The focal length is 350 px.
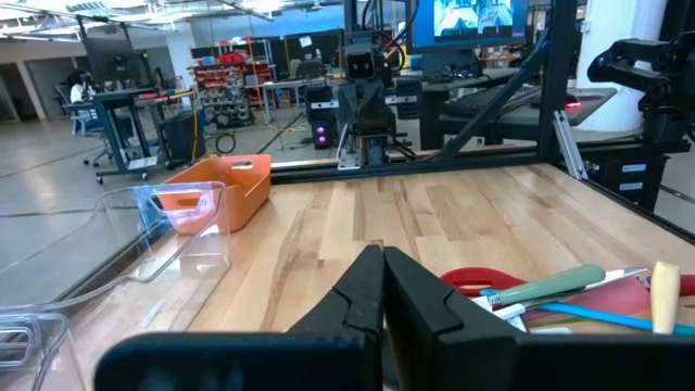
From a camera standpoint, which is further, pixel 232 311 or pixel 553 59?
pixel 553 59

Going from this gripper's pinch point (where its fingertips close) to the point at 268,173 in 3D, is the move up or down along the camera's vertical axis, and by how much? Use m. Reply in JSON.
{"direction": "up", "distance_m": 0.066}

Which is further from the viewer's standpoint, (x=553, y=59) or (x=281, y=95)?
(x=281, y=95)

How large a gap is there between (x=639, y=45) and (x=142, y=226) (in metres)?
0.929

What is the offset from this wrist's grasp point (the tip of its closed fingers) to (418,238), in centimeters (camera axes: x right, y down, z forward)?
(8.4, 3.6, 37.6)

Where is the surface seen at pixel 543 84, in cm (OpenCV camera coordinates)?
(36.8, -21.9, 66.6)

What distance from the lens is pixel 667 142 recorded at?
0.709 metres

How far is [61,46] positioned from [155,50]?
1211 millimetres

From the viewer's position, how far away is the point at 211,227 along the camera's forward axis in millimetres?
478

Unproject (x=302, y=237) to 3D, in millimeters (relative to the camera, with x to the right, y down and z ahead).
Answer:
(-70, 56, 514)

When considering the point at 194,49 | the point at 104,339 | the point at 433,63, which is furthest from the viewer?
the point at 194,49

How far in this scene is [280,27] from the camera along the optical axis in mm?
4043

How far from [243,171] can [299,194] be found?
0.131 metres

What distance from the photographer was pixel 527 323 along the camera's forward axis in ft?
0.988

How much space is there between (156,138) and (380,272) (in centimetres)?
413.9

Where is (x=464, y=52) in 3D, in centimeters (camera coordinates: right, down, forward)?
(34.8, -44.7, 107.0)

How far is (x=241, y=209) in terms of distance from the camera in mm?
546

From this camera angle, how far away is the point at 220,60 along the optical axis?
4038 mm

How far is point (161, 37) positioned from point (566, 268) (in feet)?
15.401

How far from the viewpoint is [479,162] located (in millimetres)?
714

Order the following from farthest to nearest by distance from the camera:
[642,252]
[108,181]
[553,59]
[108,181] → [553,59] → [642,252]

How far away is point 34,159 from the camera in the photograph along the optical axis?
12.630 ft

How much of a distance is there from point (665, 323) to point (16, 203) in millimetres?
3996

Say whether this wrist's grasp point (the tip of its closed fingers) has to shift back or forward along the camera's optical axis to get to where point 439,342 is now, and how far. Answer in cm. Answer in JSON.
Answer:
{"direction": "back", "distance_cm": 5.2}

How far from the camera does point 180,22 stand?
3.974 metres

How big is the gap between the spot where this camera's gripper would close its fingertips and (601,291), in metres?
0.313

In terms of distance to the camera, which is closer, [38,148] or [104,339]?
[104,339]
